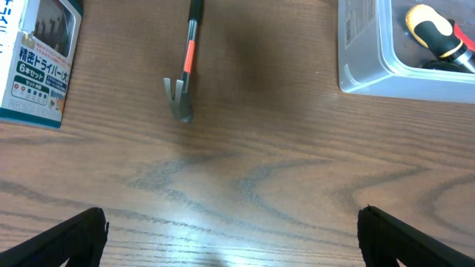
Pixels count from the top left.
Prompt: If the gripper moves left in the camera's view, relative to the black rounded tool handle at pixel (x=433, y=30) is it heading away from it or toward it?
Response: away from it

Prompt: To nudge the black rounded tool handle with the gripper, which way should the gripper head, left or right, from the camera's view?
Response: right

